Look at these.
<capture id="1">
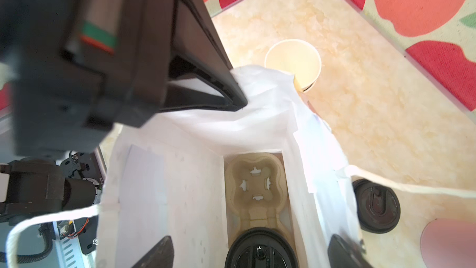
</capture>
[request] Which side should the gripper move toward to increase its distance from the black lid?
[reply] left
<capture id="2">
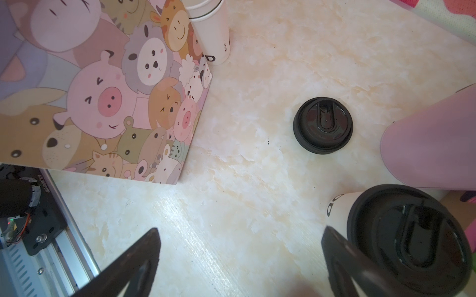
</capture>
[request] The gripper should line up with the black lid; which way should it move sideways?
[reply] right
